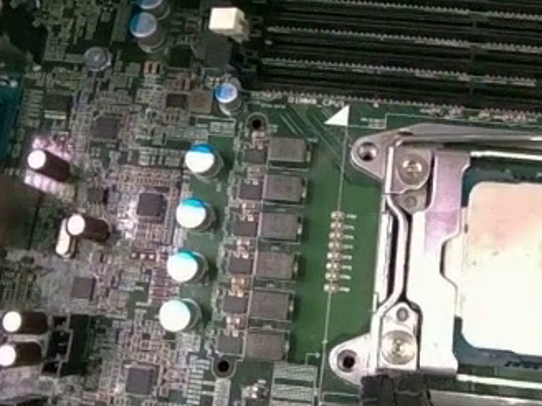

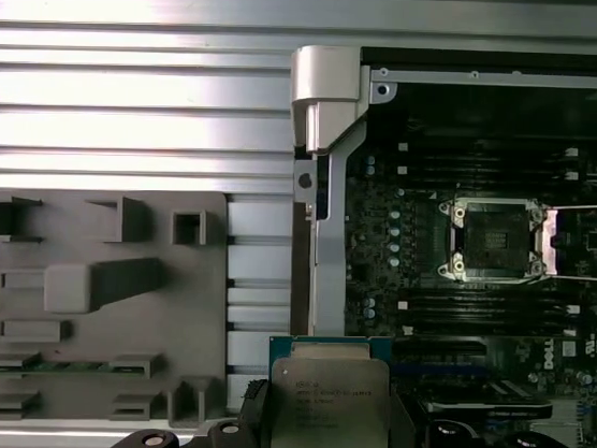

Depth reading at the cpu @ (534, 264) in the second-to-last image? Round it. 16 centimetres
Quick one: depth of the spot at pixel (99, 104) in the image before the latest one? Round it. 20 centimetres
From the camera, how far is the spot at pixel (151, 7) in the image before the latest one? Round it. 19 centimetres
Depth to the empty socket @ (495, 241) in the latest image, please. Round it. 37 centimetres
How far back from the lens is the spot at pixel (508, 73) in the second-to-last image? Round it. 18 centimetres
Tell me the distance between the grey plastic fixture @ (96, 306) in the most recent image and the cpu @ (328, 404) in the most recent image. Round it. 17 centimetres
